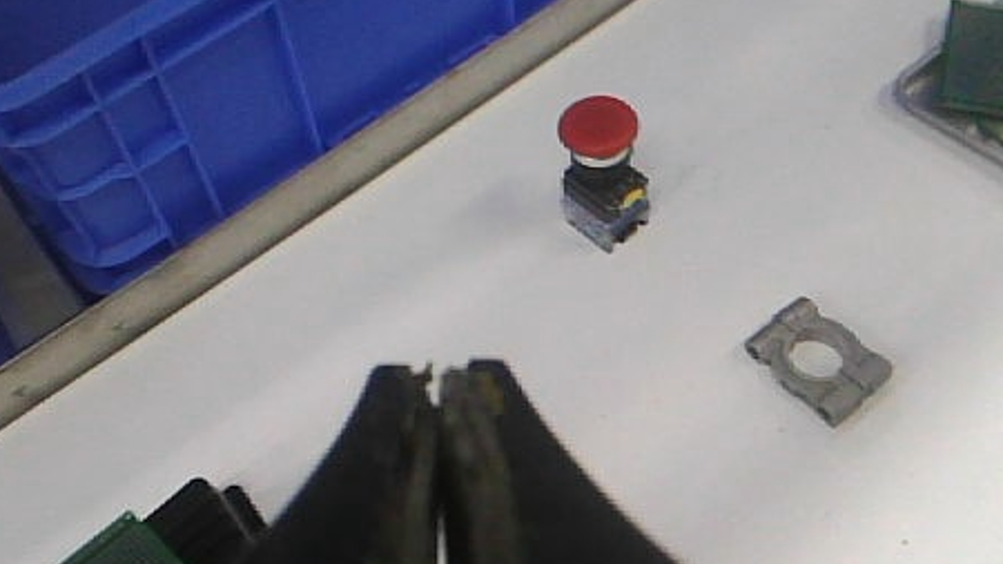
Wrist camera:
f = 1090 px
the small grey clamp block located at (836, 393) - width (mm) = 52
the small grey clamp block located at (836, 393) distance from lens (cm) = 47.7
